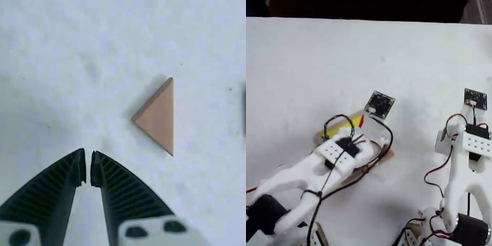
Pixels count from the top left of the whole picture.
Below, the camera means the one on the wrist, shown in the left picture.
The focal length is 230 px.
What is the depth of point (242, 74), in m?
0.136
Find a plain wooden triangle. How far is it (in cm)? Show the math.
Location: (158, 116)
Edge pixels: (132, 116), (173, 116)
Size in the image = 173 - 132 = 41 px
Real size: about 2.4 cm
Depth = focal length * real size / size in the image = 230 * 2.4 / 41 = 13.5 cm
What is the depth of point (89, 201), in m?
0.163
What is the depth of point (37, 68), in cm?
14.2
